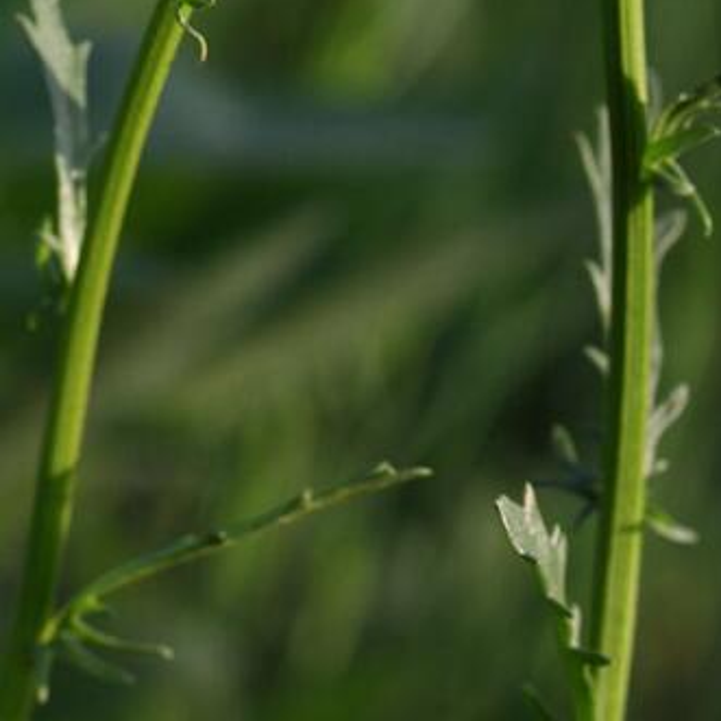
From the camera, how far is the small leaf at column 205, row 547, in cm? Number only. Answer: 27.4
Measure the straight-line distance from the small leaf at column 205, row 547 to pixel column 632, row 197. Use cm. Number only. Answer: 4.0
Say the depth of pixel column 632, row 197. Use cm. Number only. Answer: 27.6
